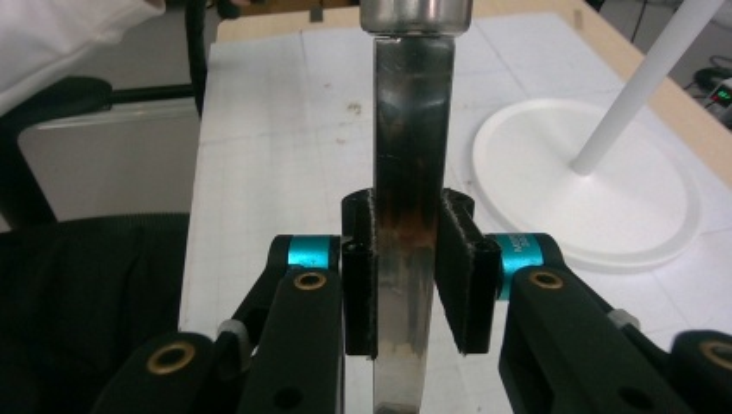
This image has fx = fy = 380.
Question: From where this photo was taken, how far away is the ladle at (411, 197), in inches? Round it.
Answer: 3 in

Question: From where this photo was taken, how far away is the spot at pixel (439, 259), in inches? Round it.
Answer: 4 in

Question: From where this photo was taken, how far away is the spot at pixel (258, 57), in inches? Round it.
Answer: 19 in

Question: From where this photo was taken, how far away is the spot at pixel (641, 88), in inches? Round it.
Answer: 11 in

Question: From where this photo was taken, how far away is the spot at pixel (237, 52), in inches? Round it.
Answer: 19 in

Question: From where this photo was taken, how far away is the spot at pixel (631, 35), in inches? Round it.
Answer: 72 in

